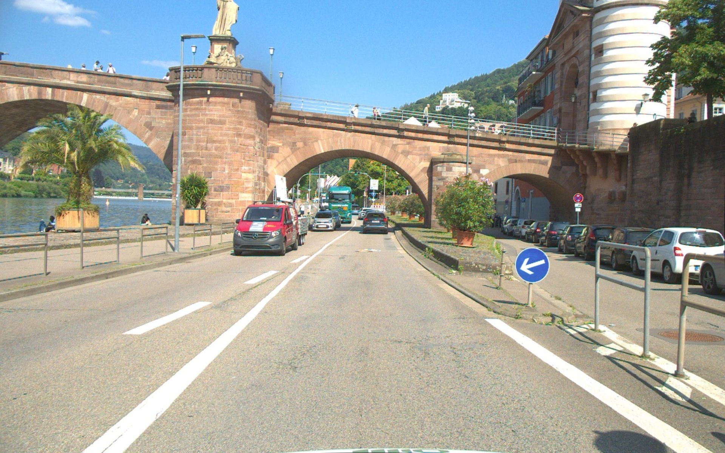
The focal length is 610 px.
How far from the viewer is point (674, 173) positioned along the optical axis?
24.0 meters

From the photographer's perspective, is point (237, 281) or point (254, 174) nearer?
point (237, 281)

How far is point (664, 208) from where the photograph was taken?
81.4ft

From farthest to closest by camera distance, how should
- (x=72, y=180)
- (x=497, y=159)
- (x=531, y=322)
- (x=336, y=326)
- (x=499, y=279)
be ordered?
(x=497, y=159), (x=72, y=180), (x=499, y=279), (x=531, y=322), (x=336, y=326)

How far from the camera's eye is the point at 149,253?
20599 millimetres

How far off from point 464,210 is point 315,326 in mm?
15529

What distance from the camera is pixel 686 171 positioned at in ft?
75.4

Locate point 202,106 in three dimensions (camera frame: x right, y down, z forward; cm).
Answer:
(-1033, -689, 3795)

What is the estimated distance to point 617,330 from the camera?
9.01 meters

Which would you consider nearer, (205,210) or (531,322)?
(531,322)

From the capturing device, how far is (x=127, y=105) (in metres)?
43.2

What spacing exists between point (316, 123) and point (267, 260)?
2360 centimetres

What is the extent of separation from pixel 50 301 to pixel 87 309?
1.40 meters

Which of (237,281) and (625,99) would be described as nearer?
(237,281)

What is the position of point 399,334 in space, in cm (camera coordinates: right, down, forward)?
(42, 145, 829)

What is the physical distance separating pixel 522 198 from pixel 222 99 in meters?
35.3

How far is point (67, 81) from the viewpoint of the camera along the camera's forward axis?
4273 centimetres

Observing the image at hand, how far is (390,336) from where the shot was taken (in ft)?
26.2

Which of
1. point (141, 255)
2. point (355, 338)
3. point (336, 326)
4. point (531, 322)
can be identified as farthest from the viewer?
point (141, 255)

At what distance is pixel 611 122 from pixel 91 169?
31.0 m

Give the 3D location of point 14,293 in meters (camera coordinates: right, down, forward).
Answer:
(-6.49, 1.23, 11.18)

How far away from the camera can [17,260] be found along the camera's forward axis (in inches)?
647

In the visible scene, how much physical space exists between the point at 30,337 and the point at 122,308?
2553 mm
